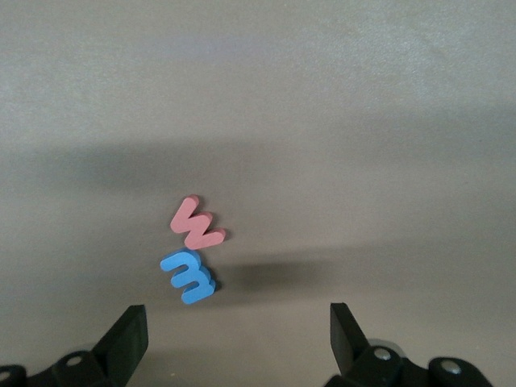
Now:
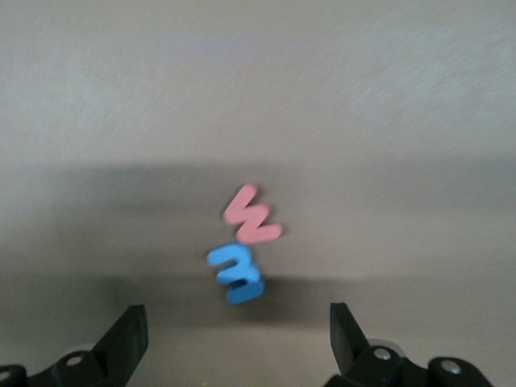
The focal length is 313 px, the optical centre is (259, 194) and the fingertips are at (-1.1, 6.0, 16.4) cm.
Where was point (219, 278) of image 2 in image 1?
[173, 281]
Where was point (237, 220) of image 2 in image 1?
[183, 229]
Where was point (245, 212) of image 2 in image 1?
[189, 222]
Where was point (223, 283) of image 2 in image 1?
[178, 286]
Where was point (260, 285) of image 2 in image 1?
[212, 285]
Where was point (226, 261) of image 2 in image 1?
[177, 267]
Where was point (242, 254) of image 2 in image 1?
[191, 259]
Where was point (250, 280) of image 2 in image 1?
[201, 282]
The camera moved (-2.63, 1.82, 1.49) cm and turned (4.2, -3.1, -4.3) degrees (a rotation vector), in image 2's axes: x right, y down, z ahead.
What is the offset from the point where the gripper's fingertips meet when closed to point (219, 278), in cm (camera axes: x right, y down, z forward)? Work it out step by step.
In image 1: (173, 281)
Lens distortion: small
Corrected for the turn = (173, 281) rotated by (-4.2, 3.1, 4.3) degrees = (182, 299)
Parallax in x = 182 - 219 = -37 px
Pixels from centre = 182 - 259 = -77 px
Depth = (focal length * move right - pixels from centre * move ahead) / parallax = (313 * (-2.63) - (-77) * 1.49) / (-37) = (-823.19 - (-114.73)) / (-37) = -708.46 / (-37) = 19.1 cm
Right of the camera = (x - centre x) * depth / focal length = (219 - 259) * 19.1 / 313 = -2.4 cm
Down from the camera = (y - centre y) * depth / focal length = (278 - 194) * 19.1 / 313 = 5.1 cm
From the fingertips = (right, down, depth) - fingertips = (-2.4, 5.1, 19.1) - (-1.1, 6.0, 16.4) = (-1.3, -0.9, 2.7) cm
If I closed now, would that point be between the fingertips? no
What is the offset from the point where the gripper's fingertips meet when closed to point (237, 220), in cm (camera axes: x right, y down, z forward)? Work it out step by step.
In image 1: (183, 229)
Lens distortion: small
Corrected for the turn = (183, 229) rotated by (-4.2, 3.1, 4.3) degrees = (197, 247)
Parallax in x = 197 - 237 = -40 px
Pixels from centre = 197 - 259 = -62 px
Depth = (focal length * move right - pixels from centre * move ahead) / parallax = (313 * (-2.63) - (-62) * 1.49) / (-40) = (-823.19 - (-92.38)) / (-40) = -730.81 / (-40) = 18.3 cm
Right of the camera = (x - centre x) * depth / focal length = (237 - 259) * 18.3 / 313 = -1.3 cm
Down from the camera = (y - centre y) * depth / focal length = (220 - 194) * 18.3 / 313 = 1.5 cm
From the fingertips = (right, down, depth) - fingertips = (-1.3, 1.5, 18.3) - (-1.1, 6.0, 16.4) = (-0.2, -4.5, 1.9) cm
If I closed now, would that point be between the fingertips? no
